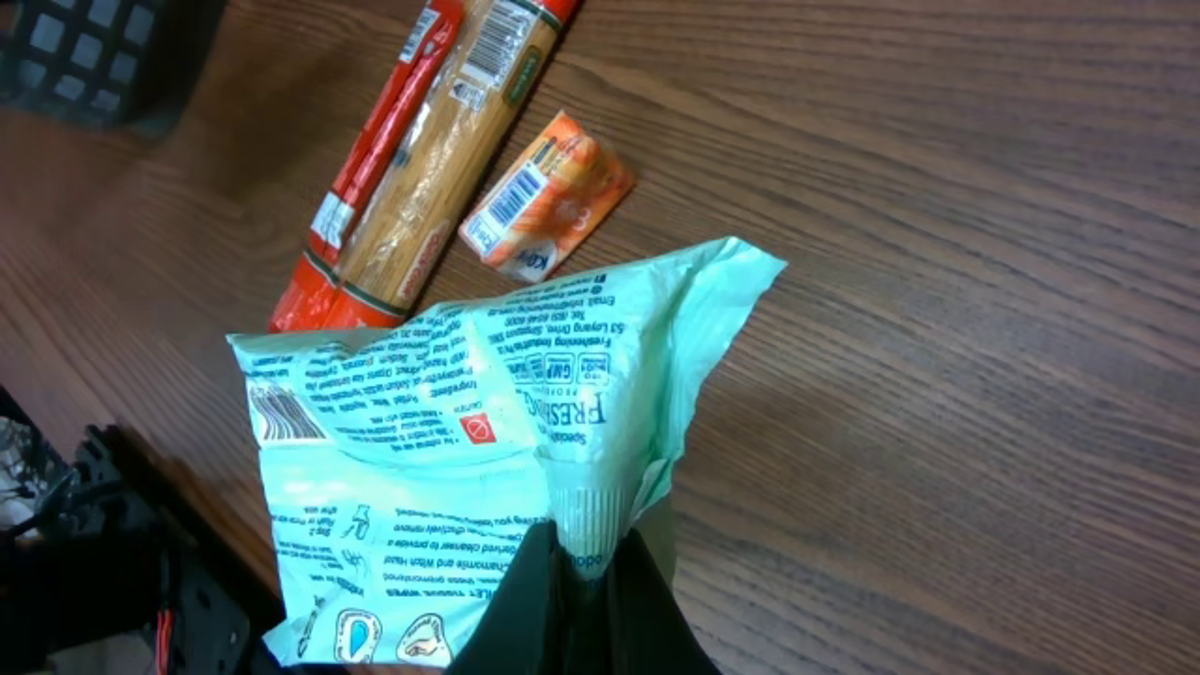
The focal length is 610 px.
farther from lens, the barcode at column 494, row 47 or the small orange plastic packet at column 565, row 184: The barcode.
